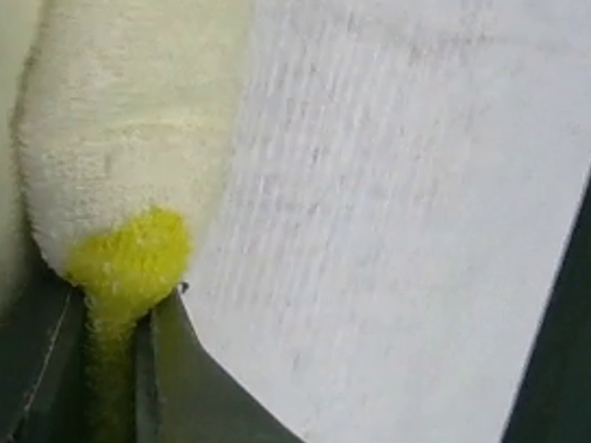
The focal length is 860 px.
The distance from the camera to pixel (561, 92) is 269 mm.
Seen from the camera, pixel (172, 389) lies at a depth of 91 mm.
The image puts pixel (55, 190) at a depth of 111 mm.
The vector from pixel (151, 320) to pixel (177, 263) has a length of 9 mm.
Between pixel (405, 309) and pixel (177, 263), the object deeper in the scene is pixel (405, 309).
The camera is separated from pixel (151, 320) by 117 mm.
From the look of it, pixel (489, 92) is 242 mm from the camera.
